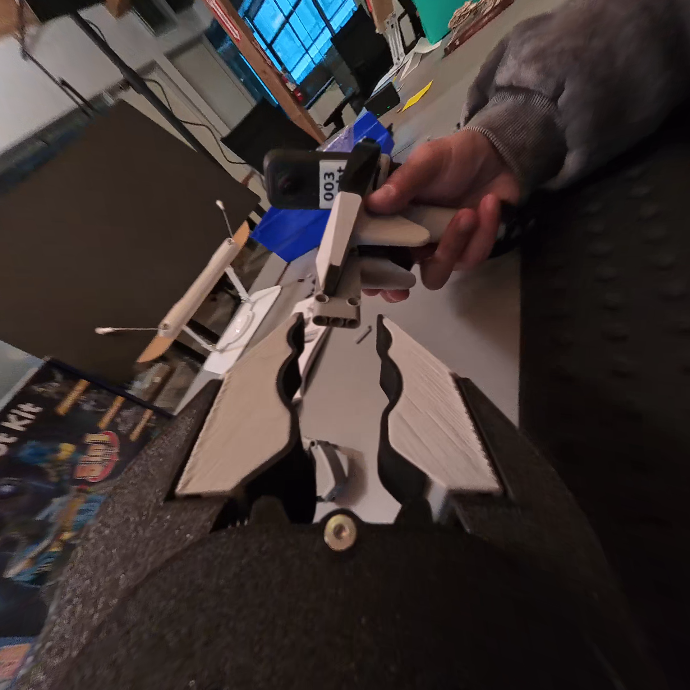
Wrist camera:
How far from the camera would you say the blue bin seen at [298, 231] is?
roughly 59.9 centimetres
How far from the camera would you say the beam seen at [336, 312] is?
roughly 14.0 centimetres
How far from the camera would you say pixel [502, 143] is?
roughly 20.8 centimetres
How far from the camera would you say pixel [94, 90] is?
roughly 335.1 centimetres
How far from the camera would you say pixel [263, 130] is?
roughly 159.3 centimetres
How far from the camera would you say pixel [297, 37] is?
roughly 477.3 centimetres
